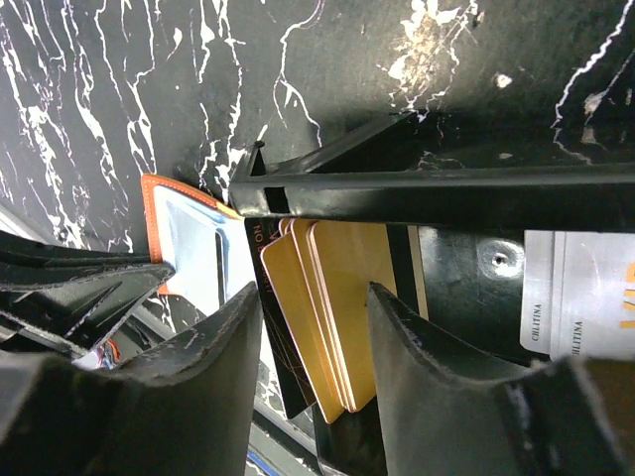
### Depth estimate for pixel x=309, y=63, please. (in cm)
16.1

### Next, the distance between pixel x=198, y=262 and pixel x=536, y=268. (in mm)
196

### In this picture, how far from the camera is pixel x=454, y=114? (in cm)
13.9

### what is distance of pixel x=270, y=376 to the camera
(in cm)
29.9

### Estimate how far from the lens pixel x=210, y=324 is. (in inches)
3.9

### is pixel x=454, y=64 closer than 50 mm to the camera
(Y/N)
N.

